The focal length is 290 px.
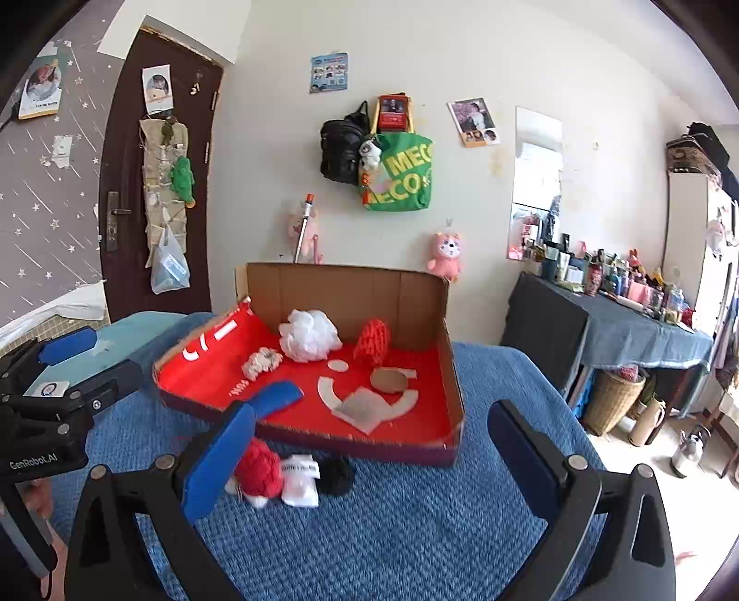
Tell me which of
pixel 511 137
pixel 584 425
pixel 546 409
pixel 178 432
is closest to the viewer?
pixel 178 432

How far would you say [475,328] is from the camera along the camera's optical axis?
58.86 inches

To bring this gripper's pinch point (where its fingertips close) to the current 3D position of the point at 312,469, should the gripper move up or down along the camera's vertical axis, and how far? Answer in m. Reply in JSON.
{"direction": "down", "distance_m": 0.084}

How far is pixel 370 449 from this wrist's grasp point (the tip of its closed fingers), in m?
0.141

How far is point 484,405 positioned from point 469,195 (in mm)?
1218

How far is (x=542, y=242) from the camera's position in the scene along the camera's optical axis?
1.281 meters

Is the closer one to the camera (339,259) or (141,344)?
(141,344)

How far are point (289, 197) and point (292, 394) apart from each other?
4.309 feet

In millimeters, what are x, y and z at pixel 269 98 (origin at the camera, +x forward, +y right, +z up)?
(1160, -572, 1257)

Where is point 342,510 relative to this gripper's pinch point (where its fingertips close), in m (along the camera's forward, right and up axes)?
(0.077, -0.025, -0.128)

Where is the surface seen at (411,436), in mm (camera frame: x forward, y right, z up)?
(295, 46, -128)

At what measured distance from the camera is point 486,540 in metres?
0.169

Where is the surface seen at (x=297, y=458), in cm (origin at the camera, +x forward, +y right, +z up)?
(23.7, -6.8, -12.8)

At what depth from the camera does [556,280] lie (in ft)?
3.844

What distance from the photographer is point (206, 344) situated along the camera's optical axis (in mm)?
382

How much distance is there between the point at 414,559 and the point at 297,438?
0.512ft

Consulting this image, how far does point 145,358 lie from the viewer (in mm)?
383

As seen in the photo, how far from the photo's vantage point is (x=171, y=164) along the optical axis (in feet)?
3.263

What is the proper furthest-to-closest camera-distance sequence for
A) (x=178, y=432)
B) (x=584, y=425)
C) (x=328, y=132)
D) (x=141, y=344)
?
1. (x=584, y=425)
2. (x=328, y=132)
3. (x=141, y=344)
4. (x=178, y=432)

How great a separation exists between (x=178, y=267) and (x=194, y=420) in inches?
44.55

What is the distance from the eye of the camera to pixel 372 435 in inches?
11.57

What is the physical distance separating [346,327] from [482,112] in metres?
1.382

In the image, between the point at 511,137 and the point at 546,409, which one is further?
the point at 511,137

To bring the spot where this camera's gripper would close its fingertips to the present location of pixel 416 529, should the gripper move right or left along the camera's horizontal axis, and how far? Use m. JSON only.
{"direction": "right", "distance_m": 0.037}

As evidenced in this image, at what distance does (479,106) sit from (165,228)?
1684 mm

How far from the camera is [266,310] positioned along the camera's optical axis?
0.502 metres

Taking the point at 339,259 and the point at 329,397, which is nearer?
the point at 329,397
